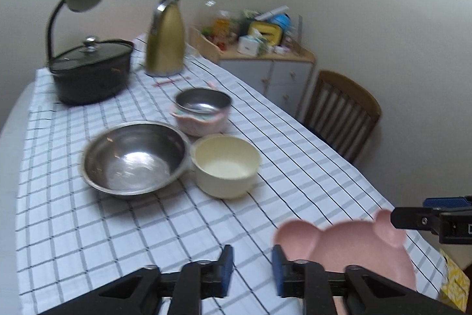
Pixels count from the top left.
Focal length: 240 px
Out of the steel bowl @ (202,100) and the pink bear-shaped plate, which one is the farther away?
The steel bowl
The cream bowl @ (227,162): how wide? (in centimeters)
10.4 cm
